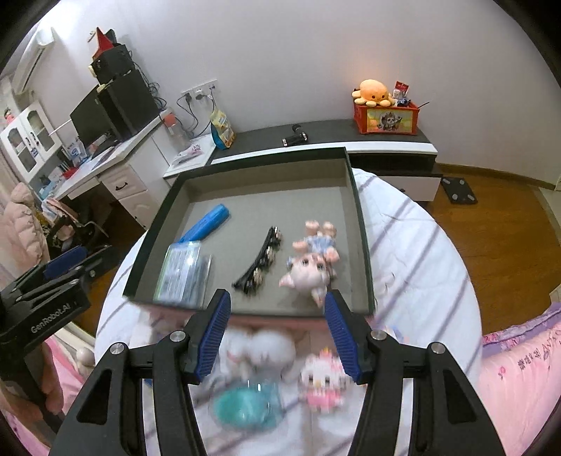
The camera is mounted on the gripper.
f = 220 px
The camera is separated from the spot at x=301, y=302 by 22 centimeters.
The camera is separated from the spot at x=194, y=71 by 88 centimeters.
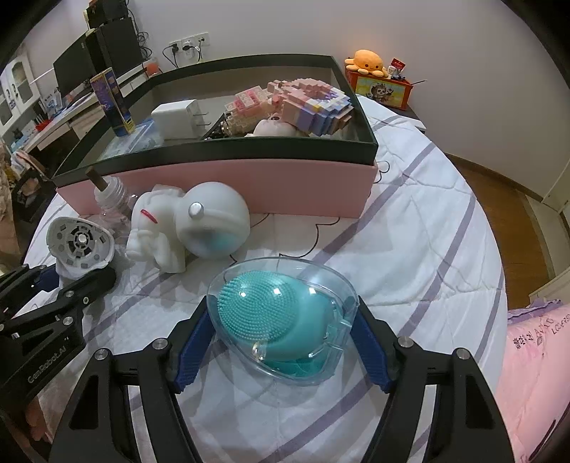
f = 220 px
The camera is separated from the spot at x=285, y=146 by 10 centimeters.
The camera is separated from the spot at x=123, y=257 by 13 centimeters.
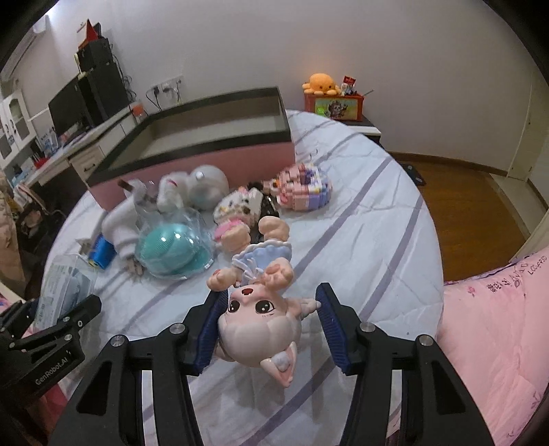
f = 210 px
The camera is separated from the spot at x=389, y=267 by 14 centimeters.
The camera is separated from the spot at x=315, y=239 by 17 centimeters.
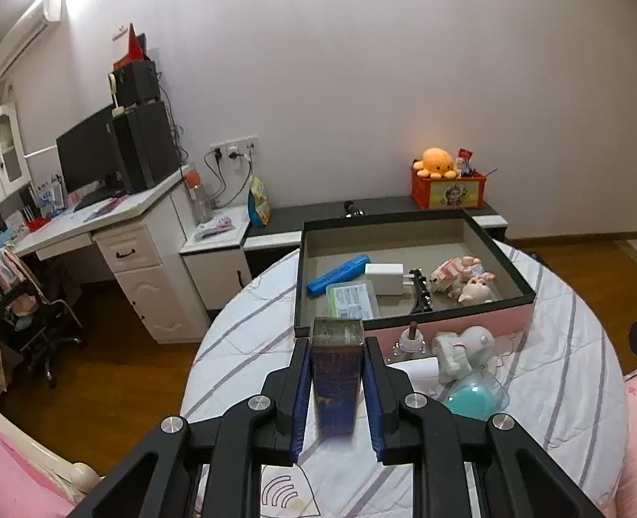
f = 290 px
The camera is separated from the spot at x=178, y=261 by 117 centimeters.
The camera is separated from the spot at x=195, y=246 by 119 centimeters.
